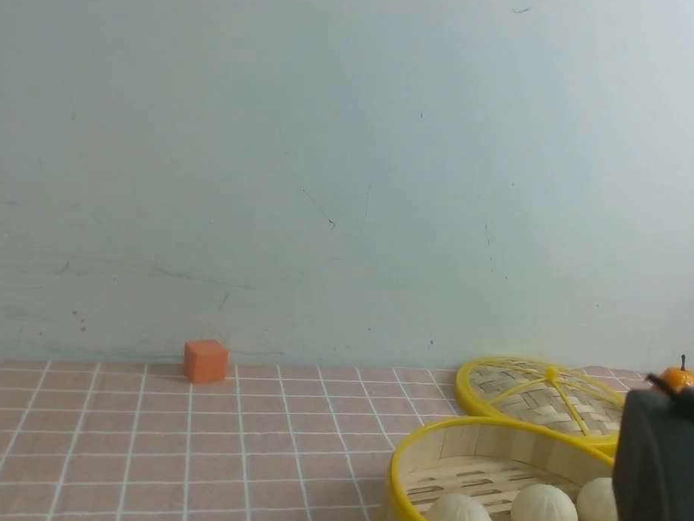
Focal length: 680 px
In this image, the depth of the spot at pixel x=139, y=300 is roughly 77.8 cm.
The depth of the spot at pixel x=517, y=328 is 91.5 cm.
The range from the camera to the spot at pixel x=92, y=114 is 70.6 cm.
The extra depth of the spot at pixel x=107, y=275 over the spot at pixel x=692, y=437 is 66.7 cm.
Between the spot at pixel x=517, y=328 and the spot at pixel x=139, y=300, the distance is 48.5 cm.
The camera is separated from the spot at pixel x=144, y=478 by 58.9 cm.
